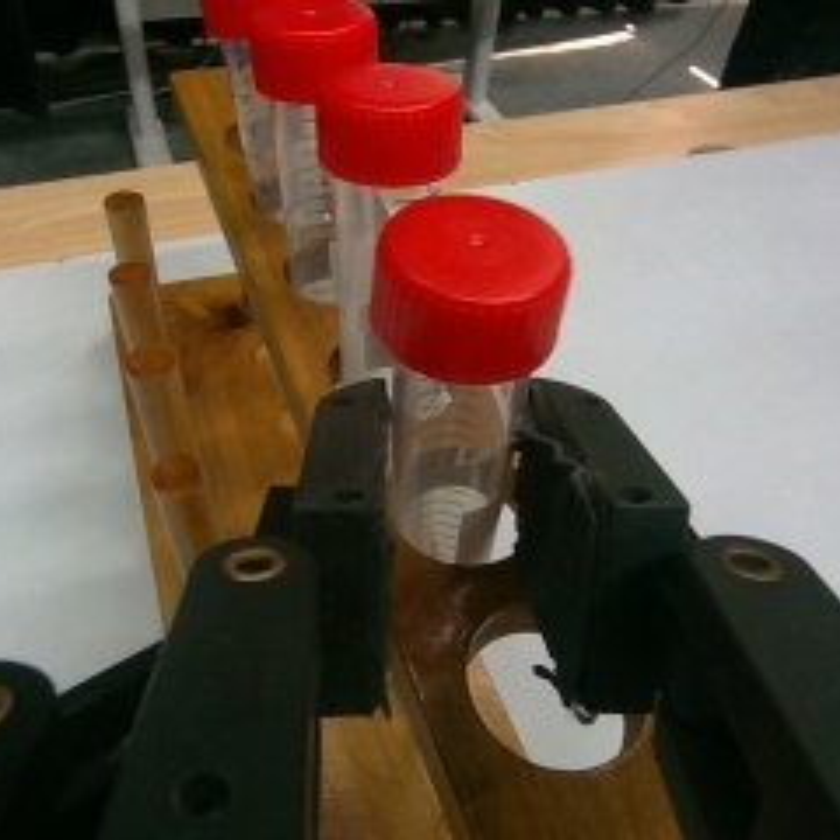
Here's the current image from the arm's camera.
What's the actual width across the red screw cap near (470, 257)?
0.018 meters
